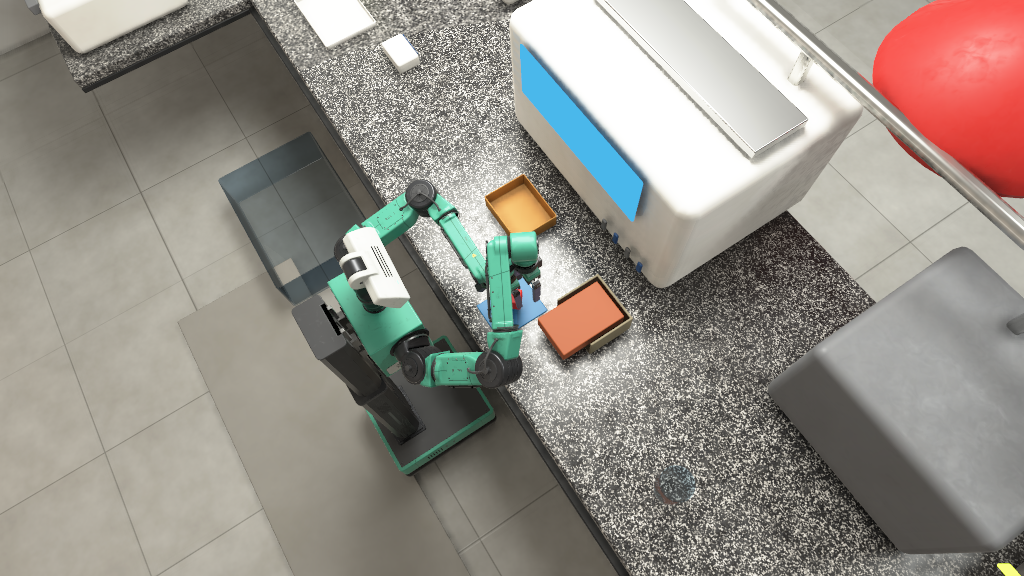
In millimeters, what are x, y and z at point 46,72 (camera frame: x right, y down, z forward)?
(-2690, -1245, 3723)

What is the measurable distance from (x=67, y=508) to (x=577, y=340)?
2.386 meters

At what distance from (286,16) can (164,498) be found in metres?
2.071

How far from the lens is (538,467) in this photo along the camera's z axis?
8.917ft

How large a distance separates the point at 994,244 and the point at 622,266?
6.974 ft

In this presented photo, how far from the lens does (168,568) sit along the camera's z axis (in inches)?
103.59

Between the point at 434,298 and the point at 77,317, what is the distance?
1725 millimetres

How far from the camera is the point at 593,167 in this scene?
6.071 feet

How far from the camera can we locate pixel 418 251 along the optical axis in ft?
7.019

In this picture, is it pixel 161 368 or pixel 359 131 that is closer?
pixel 359 131

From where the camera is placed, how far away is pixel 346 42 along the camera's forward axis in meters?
2.512

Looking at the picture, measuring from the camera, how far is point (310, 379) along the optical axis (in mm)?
2906

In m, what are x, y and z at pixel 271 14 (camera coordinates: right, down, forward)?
(-0.967, -1.099, 2.590)

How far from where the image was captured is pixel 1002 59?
137.9 cm

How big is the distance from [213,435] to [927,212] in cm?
347.4

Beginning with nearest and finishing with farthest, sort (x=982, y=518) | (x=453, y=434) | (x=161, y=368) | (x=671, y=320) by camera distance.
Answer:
(x=982, y=518), (x=671, y=320), (x=453, y=434), (x=161, y=368)

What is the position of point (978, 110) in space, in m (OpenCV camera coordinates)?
(1.019, -0.388, 1.407)

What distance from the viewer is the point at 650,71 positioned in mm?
1757

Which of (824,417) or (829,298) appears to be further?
(829,298)

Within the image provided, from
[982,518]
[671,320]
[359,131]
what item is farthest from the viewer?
[359,131]

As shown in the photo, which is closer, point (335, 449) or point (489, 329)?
point (489, 329)

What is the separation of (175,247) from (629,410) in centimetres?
248.9

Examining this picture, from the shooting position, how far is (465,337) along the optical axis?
6.767ft
